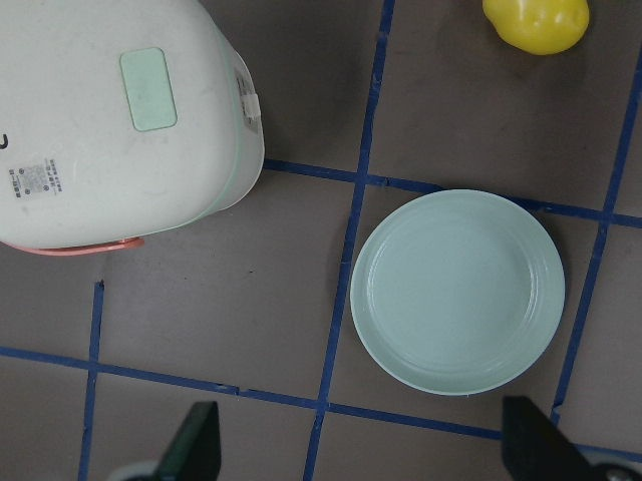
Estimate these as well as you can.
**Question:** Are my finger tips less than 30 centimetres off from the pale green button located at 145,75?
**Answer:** yes

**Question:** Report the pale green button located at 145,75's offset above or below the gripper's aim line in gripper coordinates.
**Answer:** up: 13.9 centimetres

